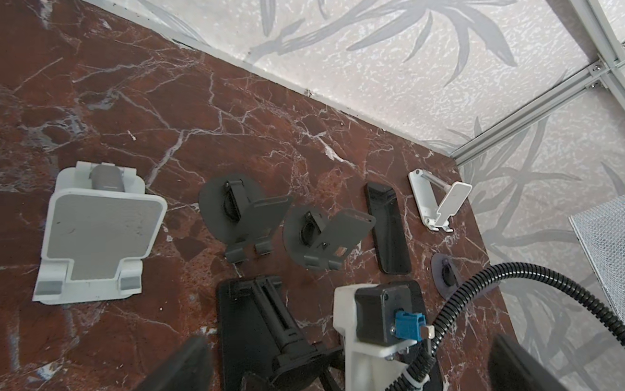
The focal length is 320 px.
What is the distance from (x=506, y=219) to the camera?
2.420 feet

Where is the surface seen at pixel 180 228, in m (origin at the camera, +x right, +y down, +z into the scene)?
(-0.134, 0.030, 0.357)

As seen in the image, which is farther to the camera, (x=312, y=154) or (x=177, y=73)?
(x=312, y=154)

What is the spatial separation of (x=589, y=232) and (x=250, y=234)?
0.580 metres

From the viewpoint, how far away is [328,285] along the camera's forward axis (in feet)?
1.409

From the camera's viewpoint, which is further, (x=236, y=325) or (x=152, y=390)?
(x=236, y=325)

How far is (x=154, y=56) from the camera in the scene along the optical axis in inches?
16.51

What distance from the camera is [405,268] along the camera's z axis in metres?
0.518

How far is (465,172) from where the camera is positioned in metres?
0.842

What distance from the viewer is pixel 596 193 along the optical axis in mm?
596

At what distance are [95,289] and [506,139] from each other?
838 mm

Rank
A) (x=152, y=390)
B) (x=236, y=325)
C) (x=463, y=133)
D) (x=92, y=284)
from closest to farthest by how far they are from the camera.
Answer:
(x=152, y=390), (x=92, y=284), (x=236, y=325), (x=463, y=133)

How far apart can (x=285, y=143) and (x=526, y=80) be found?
0.551 m

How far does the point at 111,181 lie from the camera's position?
11.23 inches

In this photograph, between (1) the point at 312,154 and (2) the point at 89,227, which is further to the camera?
(1) the point at 312,154

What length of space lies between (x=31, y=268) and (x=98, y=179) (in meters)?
0.079

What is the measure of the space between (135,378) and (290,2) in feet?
1.460

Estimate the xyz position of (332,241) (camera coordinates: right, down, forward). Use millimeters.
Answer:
(26, 50, 389)

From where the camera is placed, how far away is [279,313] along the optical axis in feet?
1.028

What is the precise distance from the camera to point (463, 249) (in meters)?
0.657

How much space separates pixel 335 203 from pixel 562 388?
428 millimetres

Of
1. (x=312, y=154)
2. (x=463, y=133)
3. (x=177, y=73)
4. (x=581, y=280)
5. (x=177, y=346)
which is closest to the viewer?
(x=177, y=346)

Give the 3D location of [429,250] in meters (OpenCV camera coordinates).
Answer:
(0.220, 0.095, 0.589)
